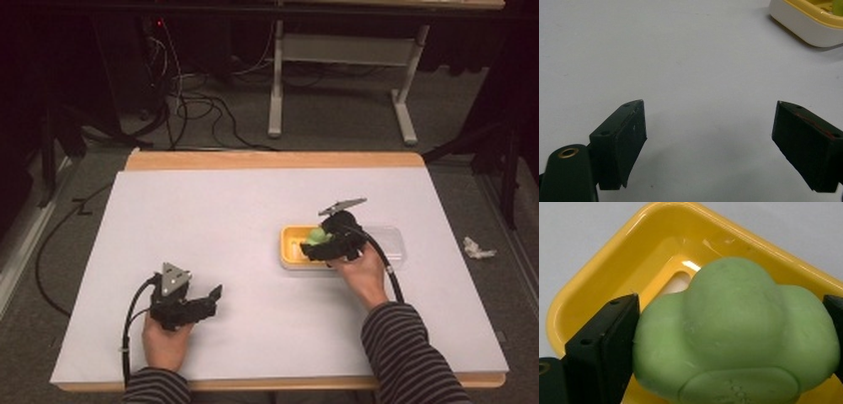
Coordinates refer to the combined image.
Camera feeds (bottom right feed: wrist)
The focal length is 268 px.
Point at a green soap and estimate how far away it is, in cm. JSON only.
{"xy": [735, 339], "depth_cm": 6.3}
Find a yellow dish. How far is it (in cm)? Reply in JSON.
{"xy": [599, 287], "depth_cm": 12.7}
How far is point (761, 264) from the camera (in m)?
0.123
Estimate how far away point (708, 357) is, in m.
0.066
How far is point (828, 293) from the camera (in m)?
0.111
